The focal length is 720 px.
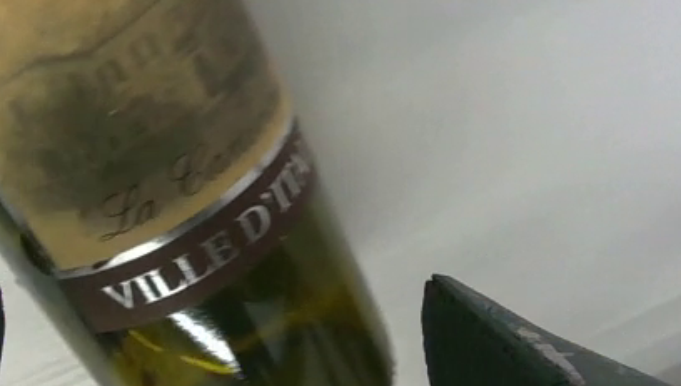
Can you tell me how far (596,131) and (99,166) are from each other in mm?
193

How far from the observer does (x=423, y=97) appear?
0.23m

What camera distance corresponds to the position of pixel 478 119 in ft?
0.79

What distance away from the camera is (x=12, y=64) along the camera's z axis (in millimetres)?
107

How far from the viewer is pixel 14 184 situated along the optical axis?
0.382ft

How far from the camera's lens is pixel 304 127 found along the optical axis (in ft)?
0.72

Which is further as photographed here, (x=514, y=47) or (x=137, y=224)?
(x=514, y=47)

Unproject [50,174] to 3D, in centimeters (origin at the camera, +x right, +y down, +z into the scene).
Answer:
(-4.9, -0.3, 11.6)

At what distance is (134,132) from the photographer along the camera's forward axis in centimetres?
11.7

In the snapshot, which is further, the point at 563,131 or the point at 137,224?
the point at 563,131

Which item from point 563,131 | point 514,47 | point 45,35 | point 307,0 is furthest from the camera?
point 563,131

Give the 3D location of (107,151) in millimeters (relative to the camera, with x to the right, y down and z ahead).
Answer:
(-39, -7, 117)

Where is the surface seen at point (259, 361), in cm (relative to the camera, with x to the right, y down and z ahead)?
(-1.6, 3.3, 13.9)

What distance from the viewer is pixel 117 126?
11.6 cm

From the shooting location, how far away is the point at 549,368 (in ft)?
0.33

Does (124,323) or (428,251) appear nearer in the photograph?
(124,323)

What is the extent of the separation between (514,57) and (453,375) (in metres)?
0.13

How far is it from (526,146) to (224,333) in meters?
0.15

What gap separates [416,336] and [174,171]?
6.52 inches

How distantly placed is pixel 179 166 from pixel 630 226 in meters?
0.21

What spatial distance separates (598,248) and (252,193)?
19.0 centimetres

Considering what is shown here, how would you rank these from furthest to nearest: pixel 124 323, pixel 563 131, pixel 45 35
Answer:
pixel 563 131 → pixel 124 323 → pixel 45 35

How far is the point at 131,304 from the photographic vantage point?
0.13 m
